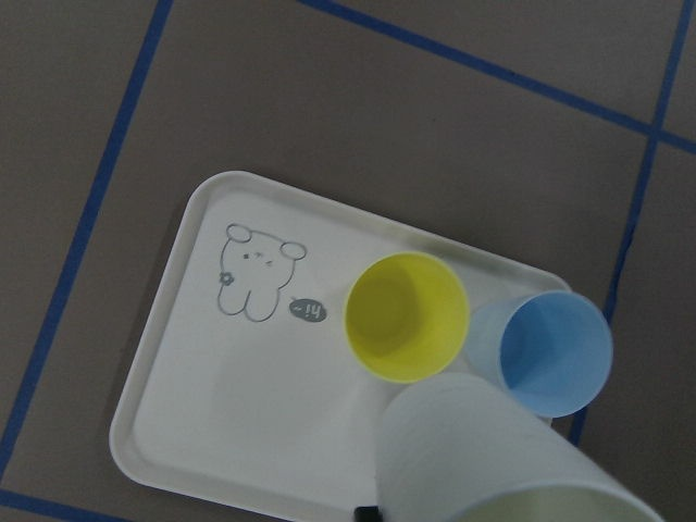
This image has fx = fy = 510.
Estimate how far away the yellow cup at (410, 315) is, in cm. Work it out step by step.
Physical span ≈ 8.8 cm
Opposite edges: (348, 340), (466, 293)
Span in pixels = √((466 - 348)² + (340 - 293)²) = 127 px
Depth = focal length · physical span / span in pixels = 510 · 8.8 / 127 = 35.3 cm
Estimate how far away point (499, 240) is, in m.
0.381
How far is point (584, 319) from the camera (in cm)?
33.8
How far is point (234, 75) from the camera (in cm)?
35.6
